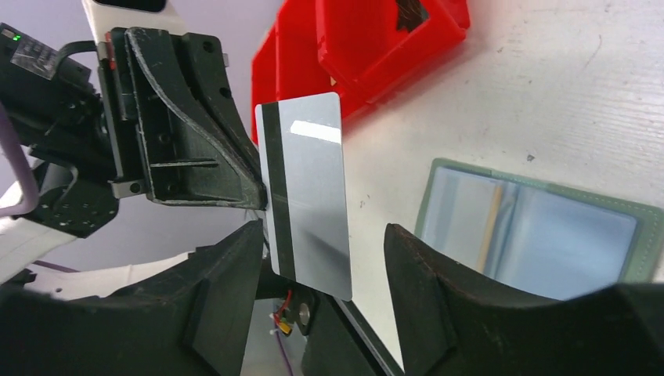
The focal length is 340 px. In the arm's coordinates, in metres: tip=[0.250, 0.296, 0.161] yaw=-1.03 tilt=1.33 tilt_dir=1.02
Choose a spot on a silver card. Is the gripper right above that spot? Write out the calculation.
Silver card: at (310, 197)
Spot straight below the gripper: (322, 229)
Error right in the picture: about 0.000 m
Error up in the picture: about 0.014 m
Picture right, in the arm's axes = (cos(yaw), sin(yaw)) = (cos(-1.03), sin(-1.03)) = (0.515, -0.857)
Picture up, in the arm's axes = (-sin(yaw), cos(yaw)) = (0.857, 0.515)
Move = error right * picture right + error up * picture up = 0.000 * (0.515, -0.857) + 0.014 * (0.857, 0.515) = (0.012, 0.007) m
Target = tip + move = (0.250, 0.296) + (0.012, 0.007) = (0.262, 0.303) m
Length of the move = sqrt(0.012^2 + 0.007^2) = 0.014 m
Lined up (within 0.02 m)? 0.014 < 0.02, so yes
